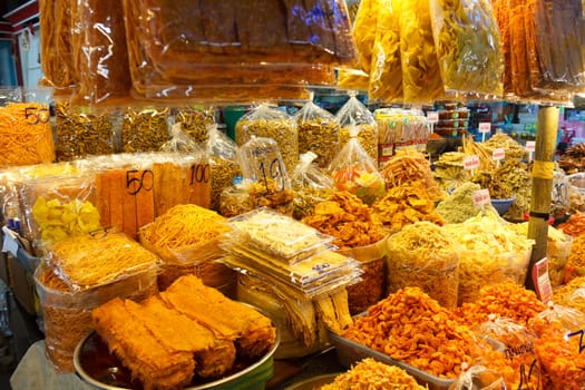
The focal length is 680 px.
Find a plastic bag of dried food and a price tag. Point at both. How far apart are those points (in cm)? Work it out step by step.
Plastic bag of dried food: pixel (221, 163), depth ≈ 233.7 cm
Price tag: pixel (542, 280), depth ≈ 203.6 cm
Difference across the image ≈ 105.9 cm
Depth difference = 233.7 − 203.6 = 30.1 cm
Straight-line distance = √(difference across the image² + depth difference²) = √(105.9² + 30.1²) = 110.1 cm
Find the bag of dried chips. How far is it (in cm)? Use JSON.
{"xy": [357, 171], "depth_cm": 244.1}
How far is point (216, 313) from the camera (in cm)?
158.6
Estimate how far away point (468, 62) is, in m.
1.575
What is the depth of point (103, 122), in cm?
239.5
